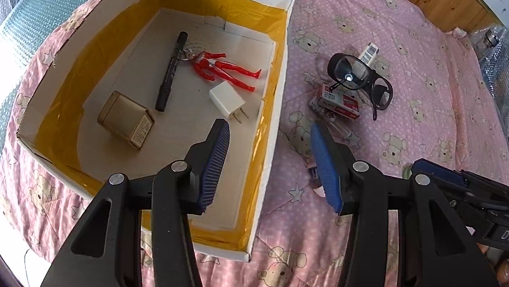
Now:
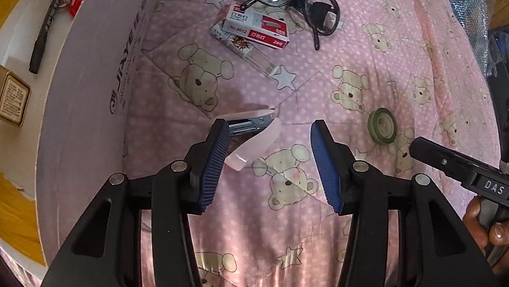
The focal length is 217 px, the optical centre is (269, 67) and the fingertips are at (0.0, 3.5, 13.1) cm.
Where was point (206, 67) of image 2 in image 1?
[306, 128]
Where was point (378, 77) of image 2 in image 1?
[414, 141]
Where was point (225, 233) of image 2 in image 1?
[304, 238]
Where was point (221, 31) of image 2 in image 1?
[316, 104]
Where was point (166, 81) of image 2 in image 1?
[281, 136]
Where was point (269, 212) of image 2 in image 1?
[334, 226]
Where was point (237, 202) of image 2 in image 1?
[318, 217]
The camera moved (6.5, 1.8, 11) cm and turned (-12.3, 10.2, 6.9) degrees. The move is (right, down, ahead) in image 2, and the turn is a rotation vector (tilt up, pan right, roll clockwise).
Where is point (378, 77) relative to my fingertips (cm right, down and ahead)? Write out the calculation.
Match in image 1: (414, 141)
Lens distortion: too large to triangulate
Depth by eye ≈ 28.3 cm
Right of the camera ≈ 15.7 cm
Down from the camera ≈ 1.3 cm
Offset = (right, down, depth) - fingertips = (15.7, 1.3, 28.3) - (0.0, 3.5, 13.1) = (15.7, -2.2, 15.2) cm
Between the fingers? no
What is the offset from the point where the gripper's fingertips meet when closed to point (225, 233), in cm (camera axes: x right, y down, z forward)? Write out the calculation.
Match in image 1: (304, 238)
Lens distortion: too large to triangulate
Depth by eye ≈ 14.1 cm
Right of the camera ≈ -3.7 cm
Down from the camera ≈ 13.9 cm
Offset = (right, down, depth) - fingertips = (-3.7, 13.9, 14.1) - (0.0, 3.5, 13.1) = (-3.7, 10.4, 1.0) cm
Between the fingers? no
